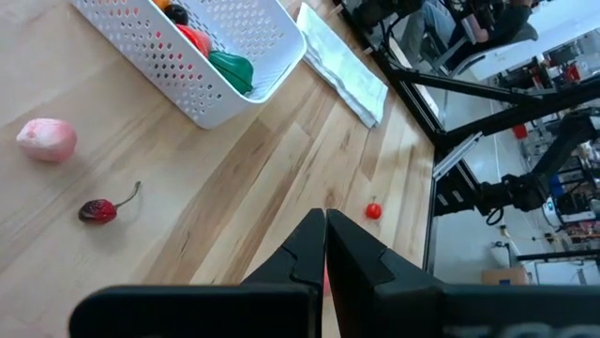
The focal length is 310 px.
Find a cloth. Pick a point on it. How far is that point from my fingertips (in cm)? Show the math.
Where the fingertips would meet: at (330, 224), depth ≈ 11.0 cm
Cloth: at (330, 56), depth ≈ 52.5 cm
Ahead = object depth - fingertip depth = 52.5 - 11.0 = 41.5 cm
Right of the fingertips ≈ 3.9 cm
Down from the fingertips ≈ -21.8 cm
Distance = sqrt(ahead^2 + right^2 + down^2) = sqrt(41.5^2 + 3.9^2 + (-21.8)^2) = 47.0 cm
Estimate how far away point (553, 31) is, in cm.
410.2
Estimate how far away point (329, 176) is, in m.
0.441
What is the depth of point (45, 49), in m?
0.238
